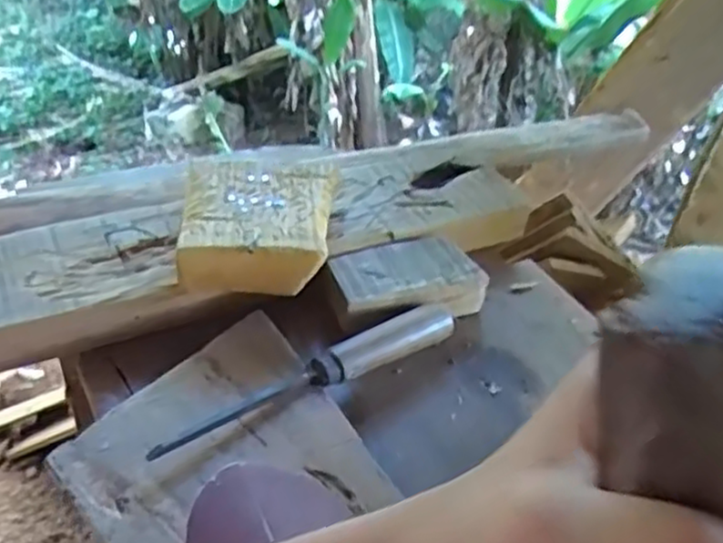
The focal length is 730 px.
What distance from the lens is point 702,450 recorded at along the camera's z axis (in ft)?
0.404

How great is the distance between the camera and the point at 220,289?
51.3 cm

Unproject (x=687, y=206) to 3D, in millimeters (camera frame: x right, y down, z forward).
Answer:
(342, -68, 765)

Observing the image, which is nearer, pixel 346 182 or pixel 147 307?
pixel 147 307

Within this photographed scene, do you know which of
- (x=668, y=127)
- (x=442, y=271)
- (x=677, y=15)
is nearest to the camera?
(x=442, y=271)

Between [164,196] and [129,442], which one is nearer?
[129,442]

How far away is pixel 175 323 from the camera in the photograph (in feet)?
1.747

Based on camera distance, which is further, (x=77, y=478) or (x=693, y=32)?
(x=693, y=32)

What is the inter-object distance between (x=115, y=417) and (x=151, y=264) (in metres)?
0.137

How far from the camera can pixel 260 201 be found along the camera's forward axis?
21.19 inches

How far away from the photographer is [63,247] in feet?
1.793

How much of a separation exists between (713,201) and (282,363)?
0.490 metres

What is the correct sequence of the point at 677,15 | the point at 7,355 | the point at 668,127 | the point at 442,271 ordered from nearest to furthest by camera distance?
the point at 7,355, the point at 442,271, the point at 677,15, the point at 668,127

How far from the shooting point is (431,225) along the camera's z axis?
1.999ft

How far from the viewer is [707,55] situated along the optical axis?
0.847 meters

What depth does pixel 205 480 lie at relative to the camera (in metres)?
0.401

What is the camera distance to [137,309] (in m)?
0.512

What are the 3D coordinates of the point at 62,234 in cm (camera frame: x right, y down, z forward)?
(-22.9, -2.8, 55.9)

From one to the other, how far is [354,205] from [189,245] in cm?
17.1

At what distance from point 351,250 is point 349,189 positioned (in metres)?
0.079

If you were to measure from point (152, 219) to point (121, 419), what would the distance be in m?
0.197

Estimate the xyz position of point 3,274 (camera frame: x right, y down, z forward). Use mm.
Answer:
(-254, 2, 517)

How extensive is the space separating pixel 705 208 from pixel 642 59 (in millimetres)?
193
